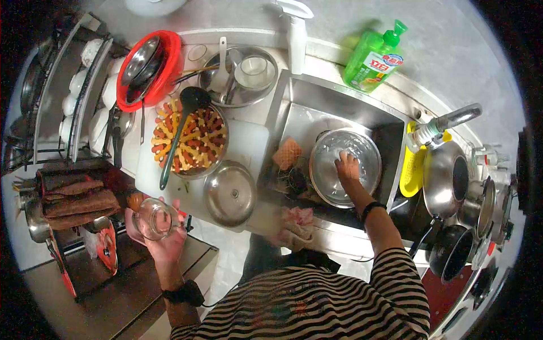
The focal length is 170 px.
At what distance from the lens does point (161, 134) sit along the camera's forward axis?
0.42m

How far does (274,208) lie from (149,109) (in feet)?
1.93

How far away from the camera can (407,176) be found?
0.46m

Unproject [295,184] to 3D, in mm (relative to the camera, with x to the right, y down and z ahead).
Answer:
(113, 52, 650)

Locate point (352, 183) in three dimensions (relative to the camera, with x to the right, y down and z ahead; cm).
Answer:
(27.2, 3.9, 49.4)

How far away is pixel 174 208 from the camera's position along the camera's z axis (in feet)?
1.11

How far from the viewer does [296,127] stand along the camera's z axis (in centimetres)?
65.0

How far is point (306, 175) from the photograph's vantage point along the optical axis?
2.155 feet

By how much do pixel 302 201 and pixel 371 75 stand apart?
1.629ft

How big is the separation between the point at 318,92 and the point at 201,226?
1238 mm

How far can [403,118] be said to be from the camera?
16.33 inches

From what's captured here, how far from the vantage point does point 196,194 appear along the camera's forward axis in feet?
1.62

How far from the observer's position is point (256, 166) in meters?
0.48

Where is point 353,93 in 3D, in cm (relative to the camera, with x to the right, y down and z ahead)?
(26.5, -23.6, 44.1)

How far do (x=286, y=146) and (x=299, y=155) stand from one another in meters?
0.06

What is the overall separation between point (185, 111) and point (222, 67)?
167 mm

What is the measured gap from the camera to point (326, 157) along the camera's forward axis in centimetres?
60.6
